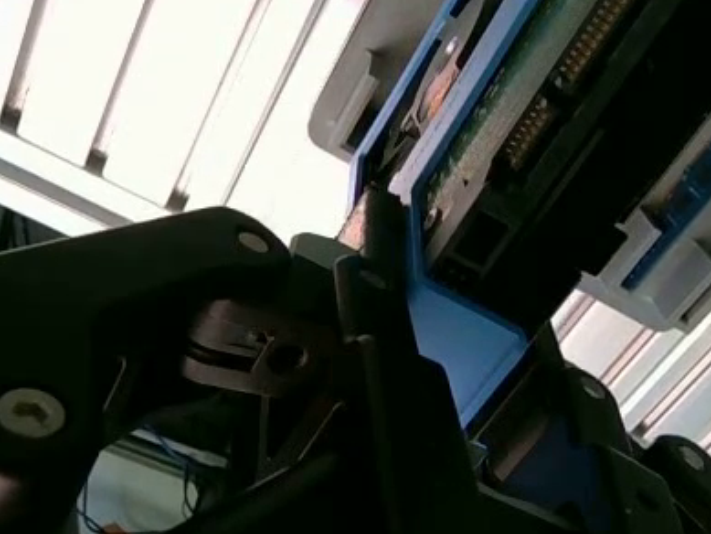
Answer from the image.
Input: Report the depth value at the spot at (196, 328). Answer in a sentence.
Output: The distance from the camera to the spot at (196, 328) is 10.3 centimeters.
Input: State how much farther from the camera the spot at (653, 231) is than the spot at (454, 474). Answer in a sentence.
Output: Depth-wise, the spot at (653, 231) exceeds the spot at (454, 474) by 23.0 centimeters.
Input: How much extra distance from the camera does the spot at (84, 63) have compared with the spot at (538, 311)? Answer in a sentence.
Output: Compared with the spot at (538, 311), the spot at (84, 63) is farther from the lens by 19.1 centimeters.
Input: Length of the straight line joining the spot at (57, 39) and the spot at (196, 328)? Answer in a sentence.
Output: The vector from the spot at (57, 39) to the spot at (196, 328) has a length of 25.7 centimeters.
Input: How much farther away does the spot at (57, 39) sit than the spot at (90, 240)? Answer in a sentence.
Output: Measured from the camera, the spot at (57, 39) sits behind the spot at (90, 240) by 21.9 centimeters.
Input: Now find how far the spot at (90, 240) is from the spot at (84, 63). Answer in a sentence.
Output: The spot at (84, 63) and the spot at (90, 240) sit about 25.2 centimeters from each other.
